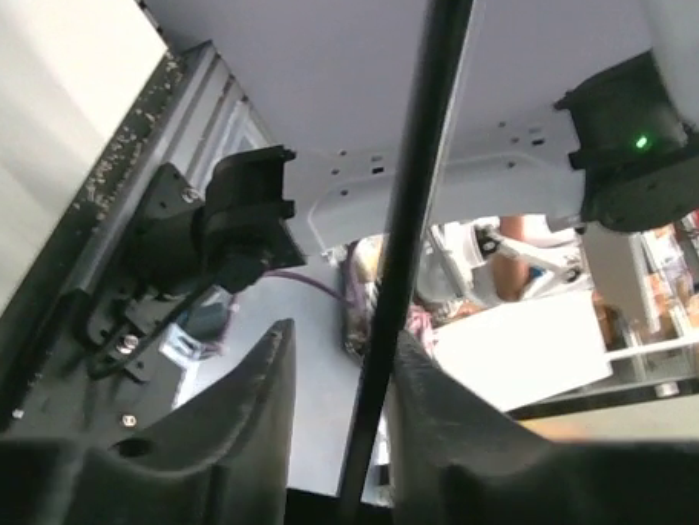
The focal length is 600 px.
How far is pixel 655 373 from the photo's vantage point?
140.80 inches

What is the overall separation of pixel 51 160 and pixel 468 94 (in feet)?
1.544

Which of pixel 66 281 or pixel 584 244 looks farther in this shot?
pixel 584 244

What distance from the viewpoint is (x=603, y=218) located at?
38.1cm

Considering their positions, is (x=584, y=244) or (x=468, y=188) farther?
(x=584, y=244)

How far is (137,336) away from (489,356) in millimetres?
3286

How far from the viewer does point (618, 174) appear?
1.163ft

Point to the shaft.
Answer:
(440,72)

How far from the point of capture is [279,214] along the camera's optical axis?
39.5 cm

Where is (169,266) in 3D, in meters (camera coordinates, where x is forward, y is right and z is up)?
(0.461, -0.139, -0.002)

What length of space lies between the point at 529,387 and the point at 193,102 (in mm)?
3166

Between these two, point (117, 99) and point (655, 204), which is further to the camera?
point (117, 99)

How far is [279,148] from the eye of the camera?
0.420 m

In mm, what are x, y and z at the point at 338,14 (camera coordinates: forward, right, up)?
(654, -13, 273)

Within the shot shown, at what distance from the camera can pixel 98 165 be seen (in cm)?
48.3

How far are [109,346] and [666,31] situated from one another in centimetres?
38.8

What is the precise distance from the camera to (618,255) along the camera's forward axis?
0.974 metres

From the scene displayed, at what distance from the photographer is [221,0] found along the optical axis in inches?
25.60
